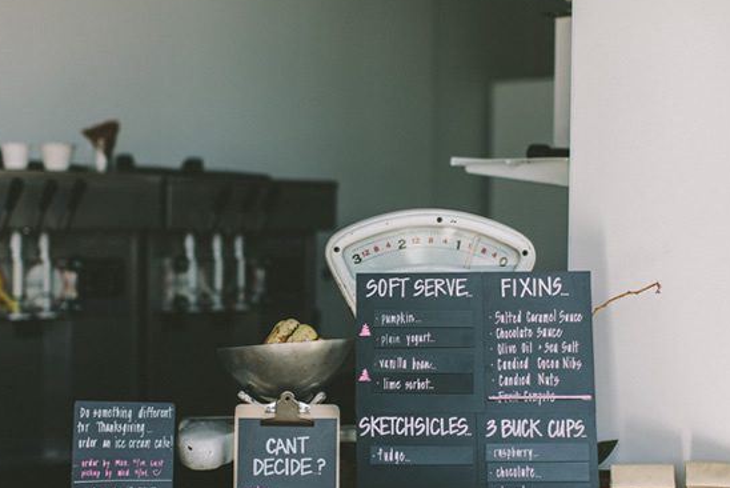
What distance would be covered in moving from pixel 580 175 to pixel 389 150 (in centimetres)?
404

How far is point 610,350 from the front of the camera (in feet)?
7.56

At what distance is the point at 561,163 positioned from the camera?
2.55 meters

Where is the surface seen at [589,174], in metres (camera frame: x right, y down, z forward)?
(0.42, -0.13, 2.36)

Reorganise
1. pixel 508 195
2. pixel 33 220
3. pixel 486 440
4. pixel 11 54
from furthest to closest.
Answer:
pixel 508 195 → pixel 11 54 → pixel 33 220 → pixel 486 440

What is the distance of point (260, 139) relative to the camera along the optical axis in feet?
18.7

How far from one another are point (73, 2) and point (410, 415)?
3.36 metres

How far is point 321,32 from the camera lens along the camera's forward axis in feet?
19.8

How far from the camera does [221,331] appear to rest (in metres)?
4.62

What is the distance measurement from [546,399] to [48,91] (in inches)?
130

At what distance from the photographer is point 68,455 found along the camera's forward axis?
4193 millimetres

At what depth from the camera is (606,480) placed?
221cm

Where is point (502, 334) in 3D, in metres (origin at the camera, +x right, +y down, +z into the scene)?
(0.23, 0.15, 2.09)

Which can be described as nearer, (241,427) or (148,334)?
(241,427)

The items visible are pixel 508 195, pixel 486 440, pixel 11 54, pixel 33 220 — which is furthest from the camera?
pixel 508 195

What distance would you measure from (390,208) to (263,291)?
1719 mm

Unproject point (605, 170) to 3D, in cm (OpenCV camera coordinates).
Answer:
(44, -14, 233)

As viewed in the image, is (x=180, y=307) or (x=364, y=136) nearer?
(x=180, y=307)

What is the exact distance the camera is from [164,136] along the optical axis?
17.3 feet

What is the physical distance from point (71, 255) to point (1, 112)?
853 mm

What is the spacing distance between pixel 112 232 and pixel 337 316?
1933mm

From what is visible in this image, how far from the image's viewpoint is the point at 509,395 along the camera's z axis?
208 centimetres
